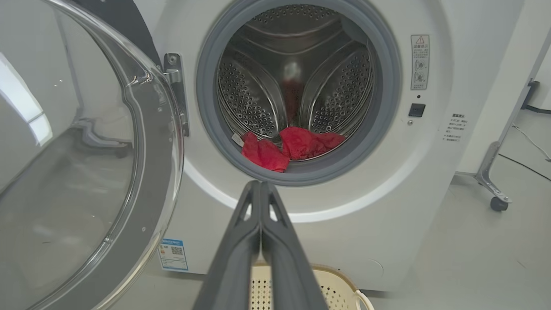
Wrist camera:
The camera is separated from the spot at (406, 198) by 464 millimeters.
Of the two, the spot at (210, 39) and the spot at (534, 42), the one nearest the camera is the spot at (210, 39).
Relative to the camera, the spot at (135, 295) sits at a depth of 549 millimeters.
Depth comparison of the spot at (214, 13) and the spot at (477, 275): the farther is the spot at (477, 275).
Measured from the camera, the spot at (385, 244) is 518 millimeters away.
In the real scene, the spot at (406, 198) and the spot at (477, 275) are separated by 408 millimeters, point to point.
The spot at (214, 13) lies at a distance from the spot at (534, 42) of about 1138 millimeters.
